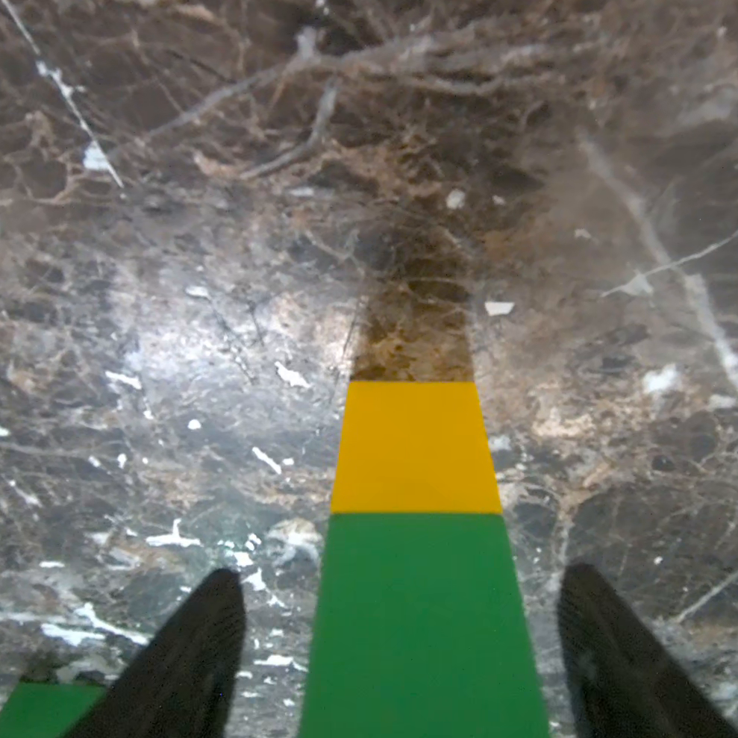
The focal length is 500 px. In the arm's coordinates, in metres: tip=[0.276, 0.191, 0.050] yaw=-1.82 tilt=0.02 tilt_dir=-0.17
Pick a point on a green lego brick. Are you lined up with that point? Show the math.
Green lego brick: pixel (421, 684)
Where the gripper would land: (406, 439)
Offset right in the image ~ 0.002 m
Offset up in the image ~ 0.016 m, ignoring height (the point only appears below the landing spot because of the viewpoint)
Image right, in the arm's axes = (cos(yaw), sin(yaw)) = (cos(-1.82), sin(-1.82)) = (-0.247, -0.969)
Image up, in the arm's axes = (-sin(yaw), cos(yaw)) = (0.969, -0.247)
Move = offset right * image right + offset up * image up = 0.002 * (-0.247, -0.969) + 0.016 * (0.969, -0.247) = (0.015, -0.006) m
Goal = tip + move = (0.276, 0.191) + (0.015, -0.006) = (0.291, 0.185) m
Distance to move = sqrt(0.015**2 + (-0.006)**2) = 0.016 m
Lined up (within 0.02 m)? 0.016 < 0.02, so yes
